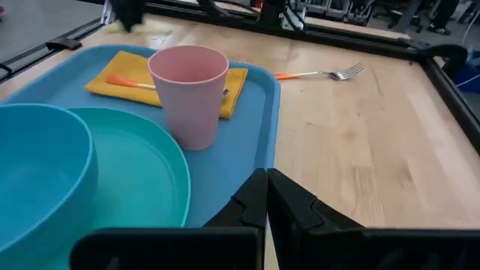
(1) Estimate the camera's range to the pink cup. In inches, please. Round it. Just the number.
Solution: 11
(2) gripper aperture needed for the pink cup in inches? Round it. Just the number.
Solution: 3
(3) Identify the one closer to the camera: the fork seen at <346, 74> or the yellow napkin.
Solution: yellow napkin
